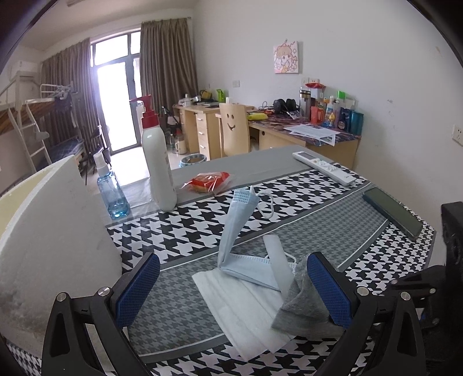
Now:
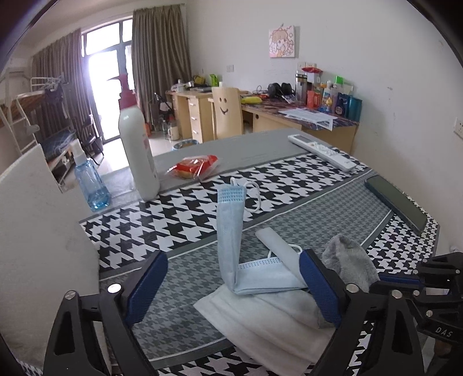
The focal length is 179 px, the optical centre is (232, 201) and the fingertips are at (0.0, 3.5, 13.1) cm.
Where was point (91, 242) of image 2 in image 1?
[115, 247]
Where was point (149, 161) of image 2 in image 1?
[169, 176]
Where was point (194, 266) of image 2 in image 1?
[212, 267]
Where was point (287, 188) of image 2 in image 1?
[291, 201]
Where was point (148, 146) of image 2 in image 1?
[168, 163]
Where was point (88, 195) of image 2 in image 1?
[108, 204]
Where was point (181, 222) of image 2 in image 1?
[199, 231]
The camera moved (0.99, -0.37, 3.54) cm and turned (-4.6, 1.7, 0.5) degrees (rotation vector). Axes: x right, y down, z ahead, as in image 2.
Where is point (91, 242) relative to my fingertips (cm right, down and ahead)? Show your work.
Same point in image 1: (115, 247)
Lens distortion: too large to triangulate
Depth ≈ 17.0 cm
Right of the camera ≈ -18.1 cm
Down from the camera ≈ 5.2 cm
Offset = (right, down, depth) − fingertips = (-18.1, 5.2, 17.0) − (0.0, 3.5, 13.1) = (-18.1, 1.7, 3.9) cm
Between the fingers? no
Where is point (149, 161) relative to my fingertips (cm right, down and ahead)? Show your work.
Same point in image 1: (169, 176)
Lens distortion: too large to triangulate
Depth ≈ 24.0 cm
Right of the camera ≈ -12.4 cm
Down from the camera ≈ -6.0 cm
Offset = (right, down, depth) − fingertips = (-12.4, -6.0, 24.0) − (0.0, 3.5, 13.1) = (-12.4, -9.5, 10.9) cm
Between the fingers? no
